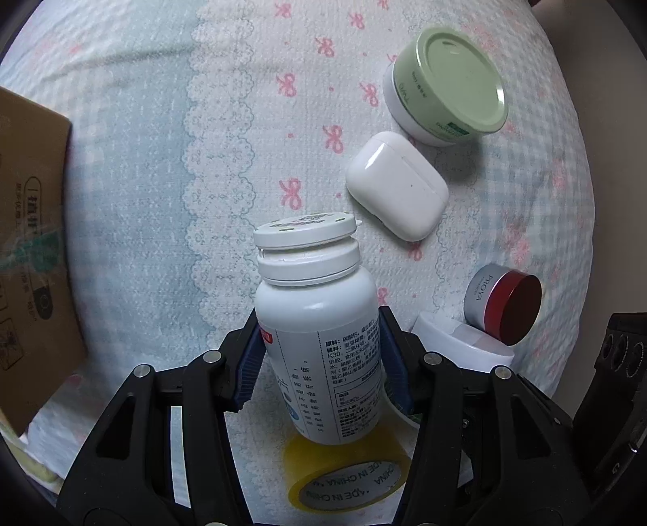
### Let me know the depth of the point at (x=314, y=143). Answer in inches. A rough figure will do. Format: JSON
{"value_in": 5}

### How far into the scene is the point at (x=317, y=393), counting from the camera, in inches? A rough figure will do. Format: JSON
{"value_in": 3}

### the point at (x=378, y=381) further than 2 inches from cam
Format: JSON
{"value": true}

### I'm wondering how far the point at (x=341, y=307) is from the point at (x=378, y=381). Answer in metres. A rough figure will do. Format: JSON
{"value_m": 0.05}

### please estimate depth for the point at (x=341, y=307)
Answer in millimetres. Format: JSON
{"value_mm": 80}

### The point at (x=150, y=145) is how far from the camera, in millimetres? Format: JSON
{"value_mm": 103}

